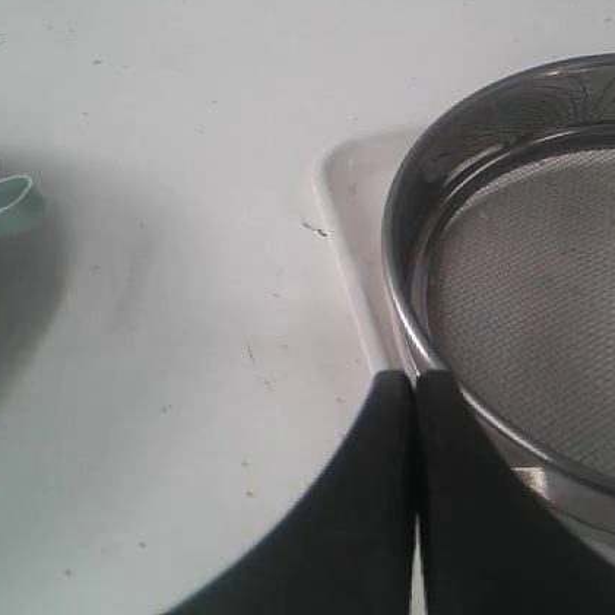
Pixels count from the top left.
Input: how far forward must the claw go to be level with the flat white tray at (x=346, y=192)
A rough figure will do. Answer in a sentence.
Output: Along the gripper's pointing direction, the flat white tray at (x=346, y=192) lies ahead of the fingertips by 22 cm.
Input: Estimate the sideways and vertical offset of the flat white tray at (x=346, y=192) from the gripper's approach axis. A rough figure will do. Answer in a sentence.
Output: The alignment correction needed for the flat white tray at (x=346, y=192) in the gripper's frame is 3 cm to the left and 3 cm down.
